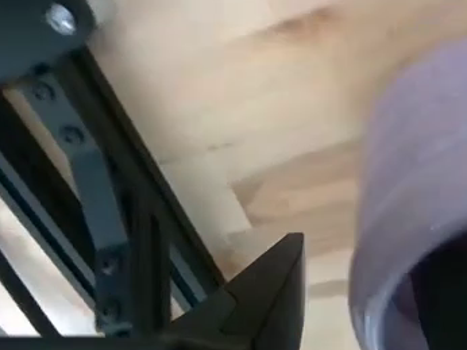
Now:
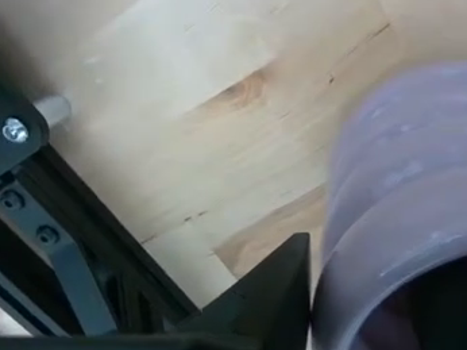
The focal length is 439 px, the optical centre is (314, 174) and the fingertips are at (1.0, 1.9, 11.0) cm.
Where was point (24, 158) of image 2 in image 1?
[65, 51]
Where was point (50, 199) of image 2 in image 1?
[79, 99]
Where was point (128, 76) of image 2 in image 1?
out of view
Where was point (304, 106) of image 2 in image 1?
[359, 54]
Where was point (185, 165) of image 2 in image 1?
[222, 92]
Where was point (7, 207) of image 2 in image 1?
[36, 98]
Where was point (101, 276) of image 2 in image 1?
[119, 188]
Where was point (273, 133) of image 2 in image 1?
[321, 75]
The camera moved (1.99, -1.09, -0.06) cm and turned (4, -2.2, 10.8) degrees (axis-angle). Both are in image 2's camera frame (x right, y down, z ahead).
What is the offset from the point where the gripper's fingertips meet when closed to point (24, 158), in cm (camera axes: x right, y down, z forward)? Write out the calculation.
Same point in image 1: (65, 51)
Lens distortion: small
Without the rotation = (65, 51) rotated by (-4, 2.2, -10.8) degrees = (75, 131)
Parallax in x = 75 − 24 = 51 px
Pixels from centre = 75 − 314 = -239 px
Depth = (focal length × move right − pixels from centre × move ahead) / parallax = (439 × 1.99 − (-239) × (-0.06)) / 51 = (873.61 − 14.34) / 51 = 859.27 / 51 = 16.8 cm
Right of the camera = (x − centre x) × depth / focal length = (24 − 314) × 16.8 / 439 = -11.1 cm
Down from the camera = (y − centre y) × depth / focal length = (158 − 174) × 16.8 / 439 = -0.6 cm
Offset = (right, down, depth) − fingertips = (-11.1, -0.6, 16.8) − (1.0, 1.9, 11.0) = (-12.1, -2.5, 5.8) cm
Between the fingers? no
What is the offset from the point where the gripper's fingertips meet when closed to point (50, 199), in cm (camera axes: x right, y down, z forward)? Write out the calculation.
Same point in image 1: (79, 99)
Lens distortion: small
Without the rotation = (79, 99) rotated by (-4, 2.2, -10.8) degrees = (95, 174)
Parallax in x = 95 − 50 = 45 px
Pixels from centre = 95 − 314 = -219 px
Depth = (focal length × move right − pixels from centre × move ahead) / parallax = (439 × 1.99 − (-219) × (-0.06)) / 45 = (873.61 − 13.14) / 45 = 860.47 / 45 = 19.1 cm
Right of the camera = (x − centre x) × depth / focal length = (50 − 314) × 19.1 / 439 = -11.5 cm
Down from the camera = (y − centre y) × depth / focal length = (199 − 174) × 19.1 / 439 = 1.1 cm
Offset = (right, down, depth) − fingertips = (-11.5, 1.1, 19.1) − (1.0, 1.9, 11.0) = (-12.5, -0.8, 8.1) cm
Between the fingers? no
